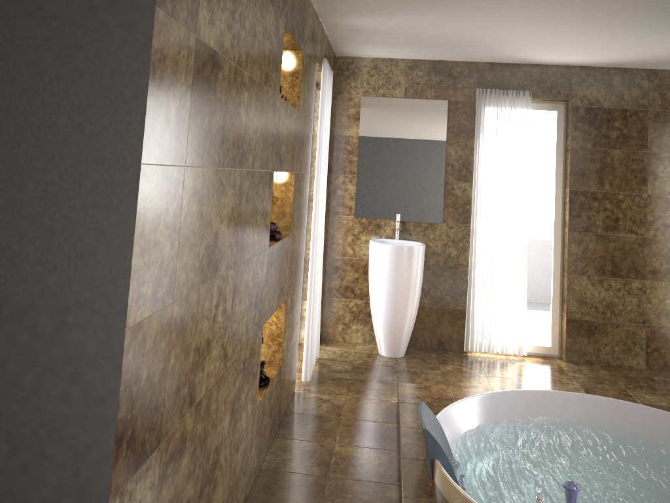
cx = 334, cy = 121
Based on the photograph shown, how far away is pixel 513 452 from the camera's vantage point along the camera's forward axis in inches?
113

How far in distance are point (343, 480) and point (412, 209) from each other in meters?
2.52

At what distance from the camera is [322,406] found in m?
3.50

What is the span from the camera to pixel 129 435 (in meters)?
1.26

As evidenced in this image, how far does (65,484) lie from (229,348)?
2.92 feet

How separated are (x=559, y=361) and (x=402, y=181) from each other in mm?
1967

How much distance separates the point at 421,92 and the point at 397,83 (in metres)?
0.22

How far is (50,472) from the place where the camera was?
47.4 inches

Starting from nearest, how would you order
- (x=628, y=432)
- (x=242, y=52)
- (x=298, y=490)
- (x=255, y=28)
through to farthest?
(x=242, y=52) < (x=255, y=28) < (x=298, y=490) < (x=628, y=432)

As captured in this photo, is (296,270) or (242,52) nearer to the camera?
(242,52)

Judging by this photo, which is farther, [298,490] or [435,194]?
[435,194]

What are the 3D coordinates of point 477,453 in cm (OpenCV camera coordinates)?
(72, 167, 284)

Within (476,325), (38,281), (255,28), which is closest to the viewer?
(38,281)

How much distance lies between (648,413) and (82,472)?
3.24 metres

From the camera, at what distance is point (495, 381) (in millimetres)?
4131

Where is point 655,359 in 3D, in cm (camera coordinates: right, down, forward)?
(263, 195, 463)

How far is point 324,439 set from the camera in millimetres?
3060

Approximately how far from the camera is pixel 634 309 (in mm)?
4681

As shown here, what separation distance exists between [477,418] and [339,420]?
0.79 metres

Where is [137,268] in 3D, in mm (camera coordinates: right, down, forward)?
(-440, 329, 1262)

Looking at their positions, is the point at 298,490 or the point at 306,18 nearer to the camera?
the point at 298,490

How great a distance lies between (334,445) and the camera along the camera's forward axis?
3008 millimetres

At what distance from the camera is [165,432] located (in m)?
1.48
